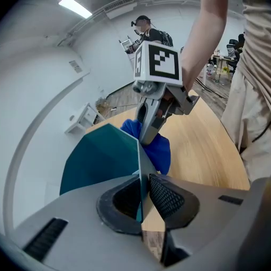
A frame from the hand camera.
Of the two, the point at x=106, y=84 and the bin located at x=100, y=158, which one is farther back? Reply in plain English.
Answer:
When the point at x=106, y=84 and the bin located at x=100, y=158 are compared by camera distance, the farther is the point at x=106, y=84.
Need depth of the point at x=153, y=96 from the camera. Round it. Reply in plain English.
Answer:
The point at x=153, y=96 is at a depth of 14 cm.
